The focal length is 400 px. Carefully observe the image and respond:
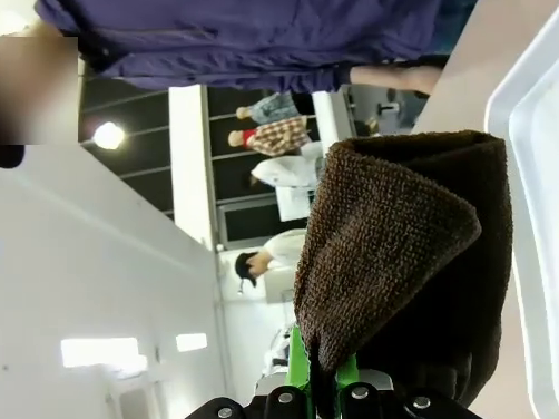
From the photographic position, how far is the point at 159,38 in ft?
1.927

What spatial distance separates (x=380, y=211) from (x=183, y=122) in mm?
6677

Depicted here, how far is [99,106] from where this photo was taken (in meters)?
6.129

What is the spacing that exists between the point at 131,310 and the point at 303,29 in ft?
10.615

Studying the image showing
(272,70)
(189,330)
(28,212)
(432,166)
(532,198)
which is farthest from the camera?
(189,330)

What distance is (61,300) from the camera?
236.2 cm

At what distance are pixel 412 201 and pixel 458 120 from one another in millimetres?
492

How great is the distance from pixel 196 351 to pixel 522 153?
471.1cm

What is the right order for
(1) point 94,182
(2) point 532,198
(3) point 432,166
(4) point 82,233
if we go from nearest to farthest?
(3) point 432,166 < (2) point 532,198 < (4) point 82,233 < (1) point 94,182

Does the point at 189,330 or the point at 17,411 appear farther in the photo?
the point at 189,330

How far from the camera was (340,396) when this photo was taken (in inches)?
3.95

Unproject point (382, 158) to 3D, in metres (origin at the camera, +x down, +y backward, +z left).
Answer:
(-0.016, -0.121, -0.031)

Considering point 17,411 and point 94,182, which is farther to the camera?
point 94,182

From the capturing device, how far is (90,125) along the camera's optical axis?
6.035 metres

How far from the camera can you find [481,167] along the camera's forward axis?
115 millimetres

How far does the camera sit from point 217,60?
0.649 m

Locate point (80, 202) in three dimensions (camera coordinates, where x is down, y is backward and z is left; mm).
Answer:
(-67, -2865, 1523)

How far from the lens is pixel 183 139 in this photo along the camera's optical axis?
6374mm

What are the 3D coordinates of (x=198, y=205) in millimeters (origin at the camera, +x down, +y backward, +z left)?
(-65, -6193, 1246)

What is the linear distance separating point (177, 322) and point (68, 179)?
84.31 inches

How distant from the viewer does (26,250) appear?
83.11 inches

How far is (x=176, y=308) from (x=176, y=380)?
846mm

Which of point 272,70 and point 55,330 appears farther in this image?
point 55,330
